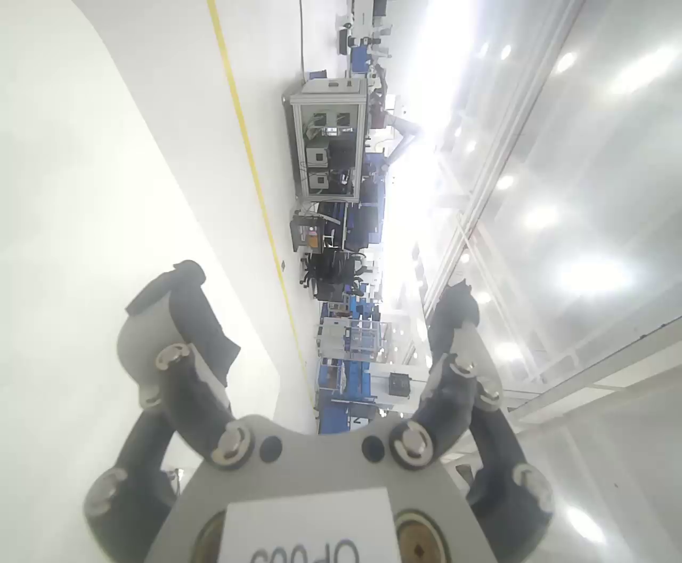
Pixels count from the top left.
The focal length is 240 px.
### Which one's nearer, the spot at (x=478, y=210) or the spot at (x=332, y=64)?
the spot at (x=332, y=64)

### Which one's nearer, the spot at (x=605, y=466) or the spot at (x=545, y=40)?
the spot at (x=605, y=466)

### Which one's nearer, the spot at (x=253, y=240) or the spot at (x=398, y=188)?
the spot at (x=253, y=240)

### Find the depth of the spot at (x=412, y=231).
786 centimeters

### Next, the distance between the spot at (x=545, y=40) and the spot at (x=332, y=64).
490 centimeters

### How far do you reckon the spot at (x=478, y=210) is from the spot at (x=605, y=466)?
627 centimeters

